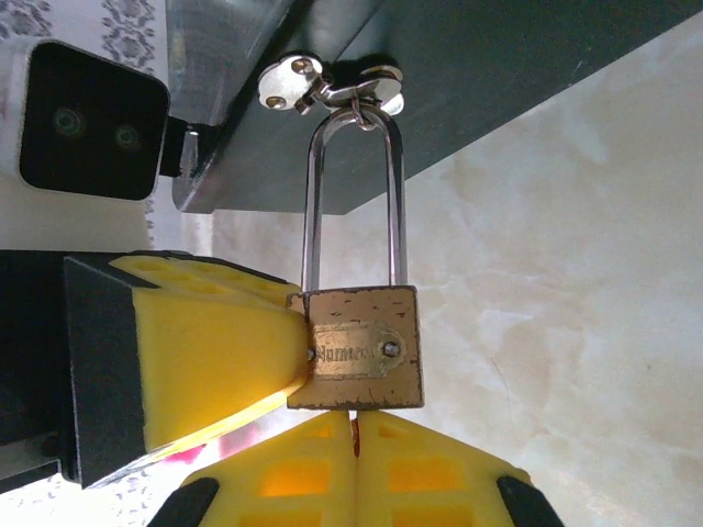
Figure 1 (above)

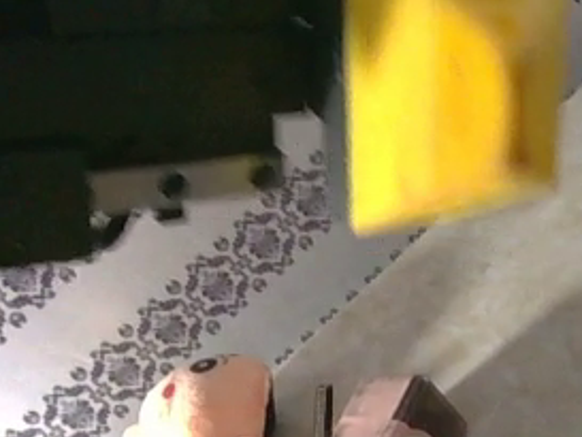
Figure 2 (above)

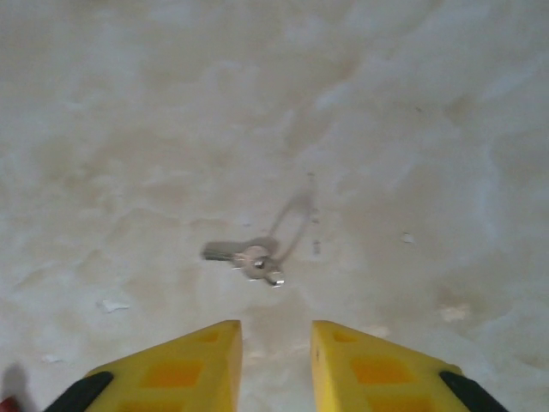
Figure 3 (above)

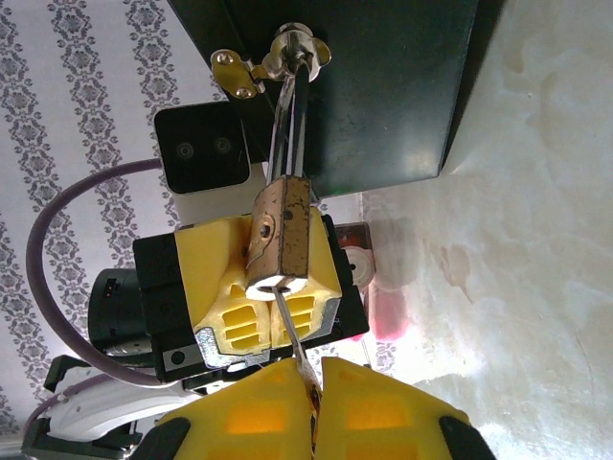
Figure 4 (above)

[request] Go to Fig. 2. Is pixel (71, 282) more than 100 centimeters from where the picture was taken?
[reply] Nope
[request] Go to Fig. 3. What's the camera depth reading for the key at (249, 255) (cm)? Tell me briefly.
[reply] Somewhere near 16.1 centimeters.
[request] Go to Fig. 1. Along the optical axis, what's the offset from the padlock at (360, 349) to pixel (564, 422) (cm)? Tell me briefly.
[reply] Roughly 3.7 centimeters farther from the camera.
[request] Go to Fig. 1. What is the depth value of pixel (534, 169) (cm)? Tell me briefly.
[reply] Its depth is about 13.4 centimeters.
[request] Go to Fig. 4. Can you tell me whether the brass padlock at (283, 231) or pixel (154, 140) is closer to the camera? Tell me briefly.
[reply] The brass padlock at (283, 231) is closest.
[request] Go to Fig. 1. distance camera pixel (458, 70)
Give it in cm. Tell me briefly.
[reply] Roughly 10.8 centimeters from the viewpoint.
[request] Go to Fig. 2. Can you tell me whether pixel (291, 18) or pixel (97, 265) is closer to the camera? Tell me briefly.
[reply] Pixel (291, 18) is closer.
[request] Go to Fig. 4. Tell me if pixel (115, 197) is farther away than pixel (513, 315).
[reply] Yep
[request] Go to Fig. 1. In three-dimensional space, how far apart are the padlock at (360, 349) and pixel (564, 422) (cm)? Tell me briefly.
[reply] approx 7.7 centimeters
